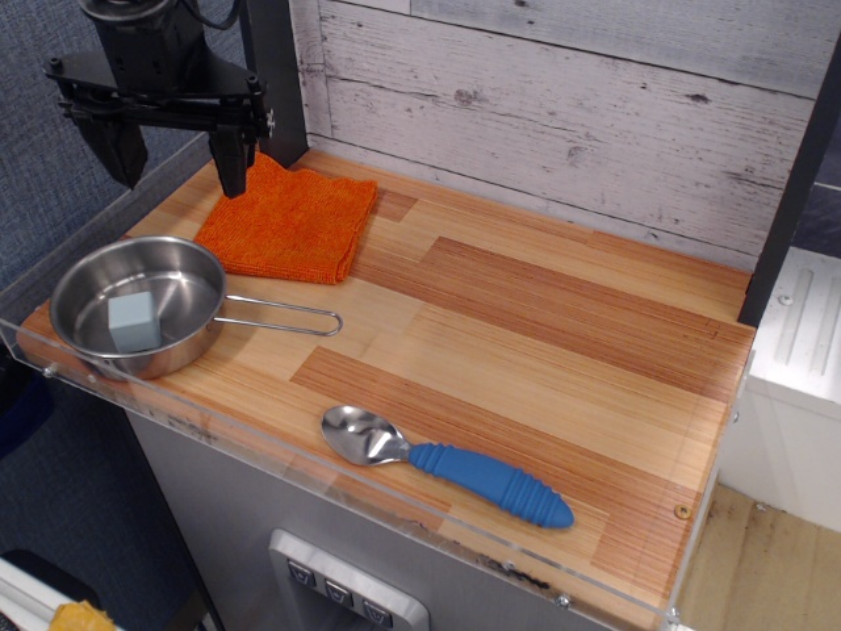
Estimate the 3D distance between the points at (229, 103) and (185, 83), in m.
0.02
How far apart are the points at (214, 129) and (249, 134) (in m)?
0.02
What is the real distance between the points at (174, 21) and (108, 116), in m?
0.06
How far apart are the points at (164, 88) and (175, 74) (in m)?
0.009
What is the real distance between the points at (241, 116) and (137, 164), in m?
0.08
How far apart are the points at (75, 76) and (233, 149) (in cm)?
7.5
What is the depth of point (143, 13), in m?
0.31
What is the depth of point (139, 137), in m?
0.41
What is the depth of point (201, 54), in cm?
36.8
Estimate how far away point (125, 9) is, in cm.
31.4
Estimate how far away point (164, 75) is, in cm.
34.4
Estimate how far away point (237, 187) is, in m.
0.40
